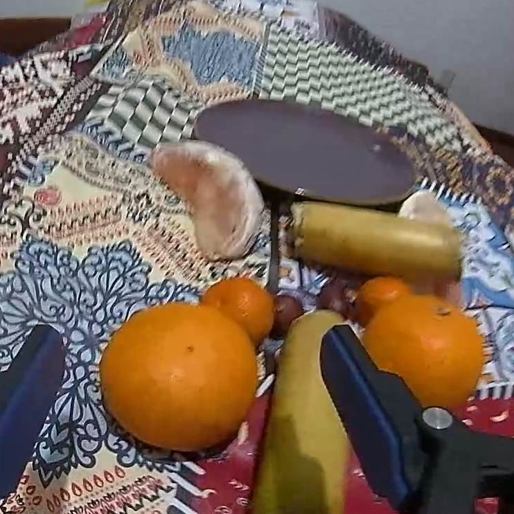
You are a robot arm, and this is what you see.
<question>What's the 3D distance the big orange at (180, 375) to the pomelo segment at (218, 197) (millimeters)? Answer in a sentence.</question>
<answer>The straight-line distance between the big orange at (180, 375) and the pomelo segment at (218, 197) is 138 millimeters.</answer>
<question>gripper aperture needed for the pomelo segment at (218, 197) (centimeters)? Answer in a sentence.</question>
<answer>The width across the pomelo segment at (218, 197) works out to 4.6 centimeters.</answer>
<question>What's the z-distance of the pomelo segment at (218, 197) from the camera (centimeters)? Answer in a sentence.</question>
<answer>The z-distance from the camera to the pomelo segment at (218, 197) is 26.2 centimeters.</answer>
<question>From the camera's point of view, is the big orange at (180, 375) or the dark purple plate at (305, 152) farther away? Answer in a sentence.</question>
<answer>Comparing the big orange at (180, 375) and the dark purple plate at (305, 152), the more distant object is the dark purple plate.</answer>
